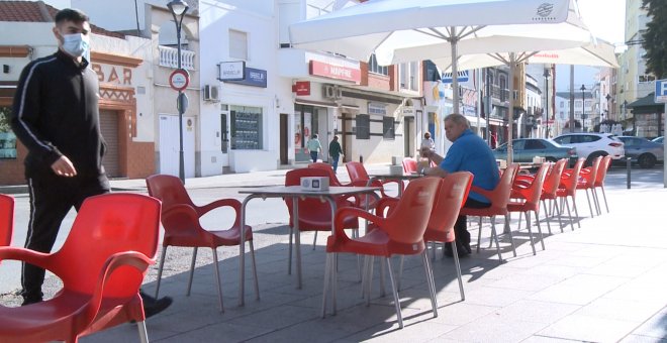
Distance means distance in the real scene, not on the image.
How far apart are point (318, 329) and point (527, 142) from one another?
84.8ft

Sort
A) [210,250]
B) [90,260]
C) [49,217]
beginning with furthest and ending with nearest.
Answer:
1. [210,250]
2. [49,217]
3. [90,260]

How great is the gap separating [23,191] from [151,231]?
18.0 metres

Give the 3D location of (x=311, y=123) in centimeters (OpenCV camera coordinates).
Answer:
(-103, -227, 3409)

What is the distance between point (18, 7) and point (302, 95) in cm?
1253

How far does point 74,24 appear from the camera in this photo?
4.55 metres

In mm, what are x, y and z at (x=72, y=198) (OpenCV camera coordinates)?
(-1686, 173, 4656)

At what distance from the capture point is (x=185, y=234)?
5.57 meters

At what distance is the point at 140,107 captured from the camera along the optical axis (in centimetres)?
2370

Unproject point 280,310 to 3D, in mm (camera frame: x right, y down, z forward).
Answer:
(-396, 1036, 5379)

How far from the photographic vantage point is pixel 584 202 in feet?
48.1

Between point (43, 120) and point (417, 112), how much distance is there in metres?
41.2

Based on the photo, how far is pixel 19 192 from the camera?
19.5 metres

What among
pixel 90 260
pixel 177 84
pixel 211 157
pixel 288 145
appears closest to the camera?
pixel 90 260

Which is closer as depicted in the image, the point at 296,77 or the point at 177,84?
the point at 177,84

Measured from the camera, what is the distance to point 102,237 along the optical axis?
11.4ft

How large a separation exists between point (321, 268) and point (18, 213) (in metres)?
8.32

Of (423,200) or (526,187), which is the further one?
(526,187)

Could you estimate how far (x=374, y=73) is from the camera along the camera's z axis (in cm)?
3716

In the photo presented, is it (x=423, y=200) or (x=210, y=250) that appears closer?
(x=423, y=200)

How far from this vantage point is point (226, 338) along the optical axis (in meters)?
4.57

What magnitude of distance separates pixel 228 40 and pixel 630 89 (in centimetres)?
6278

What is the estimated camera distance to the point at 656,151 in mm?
31172
